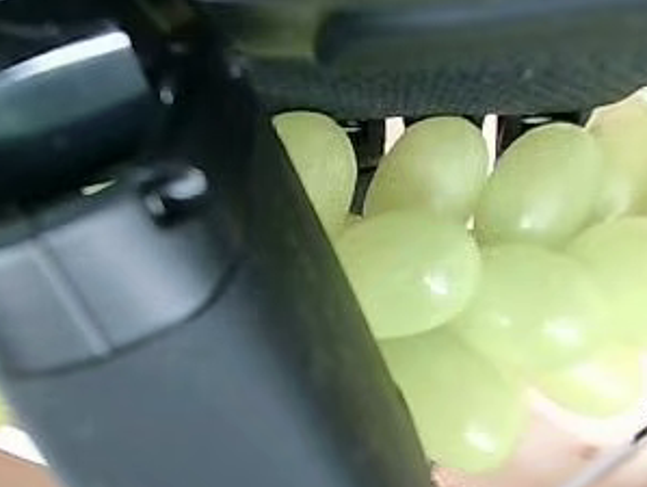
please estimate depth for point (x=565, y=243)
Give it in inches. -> About 3.9 in from the camera.
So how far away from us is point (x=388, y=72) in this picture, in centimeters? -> Roughly 7.2 cm from the viewpoint.
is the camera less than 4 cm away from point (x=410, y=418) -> no
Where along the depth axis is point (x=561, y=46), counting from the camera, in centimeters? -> Maybe 6.5 cm.
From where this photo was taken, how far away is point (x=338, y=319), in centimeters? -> 7.0 cm.
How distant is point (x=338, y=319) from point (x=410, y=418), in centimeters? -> 1.8 cm
